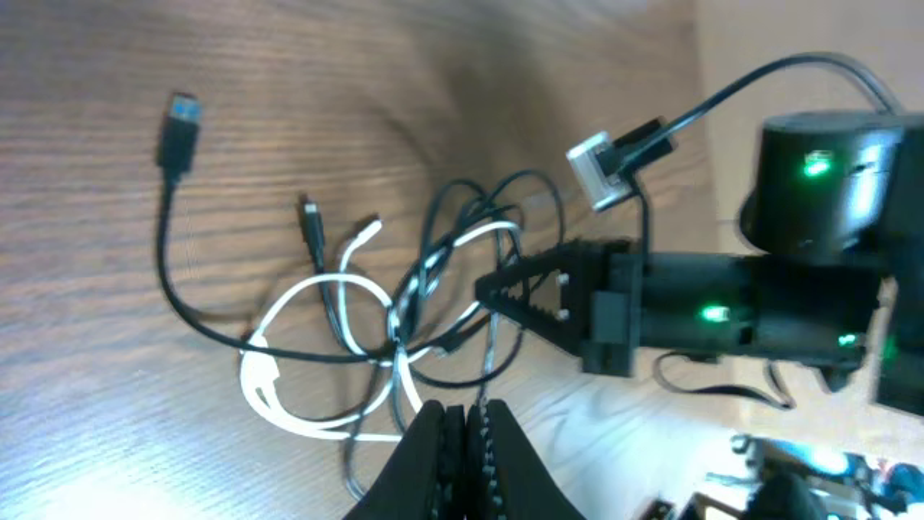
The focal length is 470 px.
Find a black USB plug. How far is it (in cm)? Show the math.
Position in the image: (184, 110)
Edges: (169, 180), (187, 94)
Size in pixels = sqrt((187 - 169)^2 + (180 - 94)^2) = 88 px
Physical size: about 4.8 cm
Depth = focal length * physical size / size in pixels = 470 * 4.8 / 88 = 25.6 cm
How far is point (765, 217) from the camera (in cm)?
21.7
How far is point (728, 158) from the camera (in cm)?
81.5
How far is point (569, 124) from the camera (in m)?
0.51
